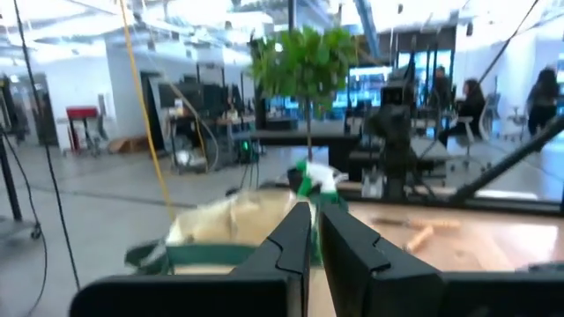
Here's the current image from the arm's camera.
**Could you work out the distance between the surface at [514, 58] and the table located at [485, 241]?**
5.93 m.

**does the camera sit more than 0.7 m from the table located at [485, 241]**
No.

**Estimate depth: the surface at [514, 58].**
4.84 m.

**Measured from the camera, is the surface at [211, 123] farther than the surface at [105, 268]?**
Yes.

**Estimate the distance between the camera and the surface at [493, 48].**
4.93 m.

